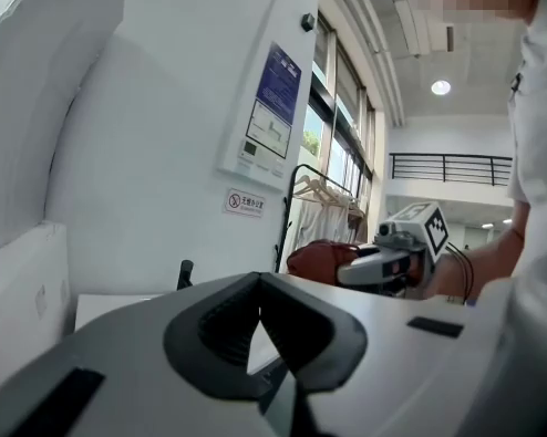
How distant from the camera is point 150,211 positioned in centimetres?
45.6

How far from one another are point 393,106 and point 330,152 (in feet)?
12.088

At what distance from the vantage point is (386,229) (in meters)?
0.260

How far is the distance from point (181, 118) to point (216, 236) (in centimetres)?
48.2

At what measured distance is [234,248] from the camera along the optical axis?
753mm

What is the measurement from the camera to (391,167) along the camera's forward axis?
3987 millimetres

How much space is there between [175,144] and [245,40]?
66.7 cm

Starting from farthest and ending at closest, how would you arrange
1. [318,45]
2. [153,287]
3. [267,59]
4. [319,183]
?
[318,45]
[319,183]
[267,59]
[153,287]

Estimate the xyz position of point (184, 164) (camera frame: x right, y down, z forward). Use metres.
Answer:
(-0.314, -0.187, 0.512)

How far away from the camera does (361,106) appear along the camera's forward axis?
2951mm

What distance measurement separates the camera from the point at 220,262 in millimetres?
712

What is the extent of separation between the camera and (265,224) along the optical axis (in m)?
0.876

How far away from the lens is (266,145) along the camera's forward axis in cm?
72.1

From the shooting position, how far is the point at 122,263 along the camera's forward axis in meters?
0.409

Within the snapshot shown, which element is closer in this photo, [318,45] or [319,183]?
[319,183]

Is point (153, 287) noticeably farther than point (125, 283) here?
Yes

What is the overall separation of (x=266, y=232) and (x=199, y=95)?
0.719 metres

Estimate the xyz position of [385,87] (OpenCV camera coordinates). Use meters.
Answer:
(2.780, -2.929, 2.851)

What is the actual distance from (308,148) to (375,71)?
314.4 cm

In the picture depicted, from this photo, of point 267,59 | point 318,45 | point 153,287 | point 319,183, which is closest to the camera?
point 153,287

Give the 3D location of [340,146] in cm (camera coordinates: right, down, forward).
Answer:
(97.6, -99.4, 216.5)

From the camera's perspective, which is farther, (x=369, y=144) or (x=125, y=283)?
(x=369, y=144)

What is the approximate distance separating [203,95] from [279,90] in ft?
1.427
